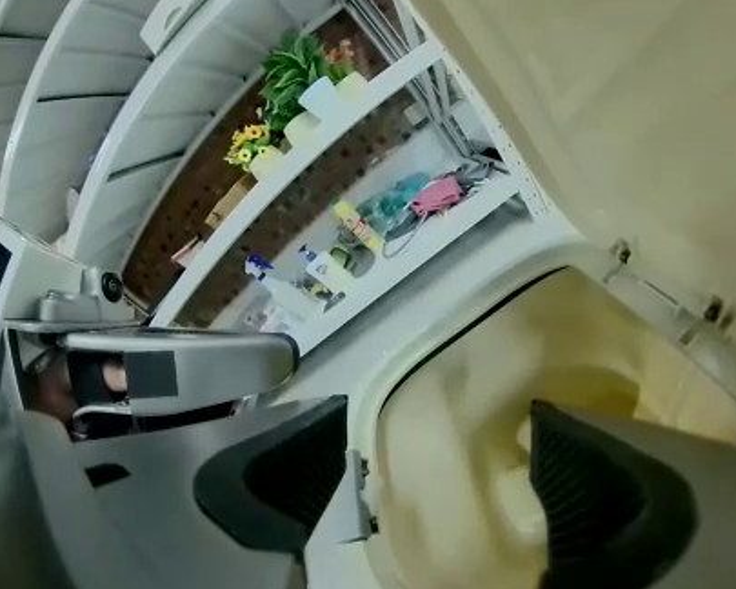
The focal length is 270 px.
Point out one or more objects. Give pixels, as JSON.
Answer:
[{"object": "raised lid", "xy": [682, 49]}]

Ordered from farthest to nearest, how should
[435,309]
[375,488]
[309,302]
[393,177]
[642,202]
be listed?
[393,177] → [309,302] → [435,309] → [375,488] → [642,202]

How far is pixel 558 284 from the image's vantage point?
0.186 meters

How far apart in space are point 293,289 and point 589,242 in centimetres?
97.6

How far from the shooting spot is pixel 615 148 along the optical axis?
7.5 centimetres

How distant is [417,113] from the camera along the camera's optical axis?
1.112 metres

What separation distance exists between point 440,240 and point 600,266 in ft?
2.145

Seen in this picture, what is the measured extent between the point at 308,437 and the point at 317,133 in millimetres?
698

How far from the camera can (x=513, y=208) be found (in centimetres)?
85.6

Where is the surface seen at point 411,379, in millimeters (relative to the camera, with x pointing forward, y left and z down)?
(233, -36, 74)

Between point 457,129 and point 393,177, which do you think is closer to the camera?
point 457,129

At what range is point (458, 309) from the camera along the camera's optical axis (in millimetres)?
220

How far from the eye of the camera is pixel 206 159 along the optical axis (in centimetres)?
121.7

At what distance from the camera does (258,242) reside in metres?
1.474

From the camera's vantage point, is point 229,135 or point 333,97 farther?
point 229,135

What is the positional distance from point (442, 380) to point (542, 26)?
0.248 metres

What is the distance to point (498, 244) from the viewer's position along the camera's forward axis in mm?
811

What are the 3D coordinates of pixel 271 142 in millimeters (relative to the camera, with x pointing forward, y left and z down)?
(803, 322, -469)
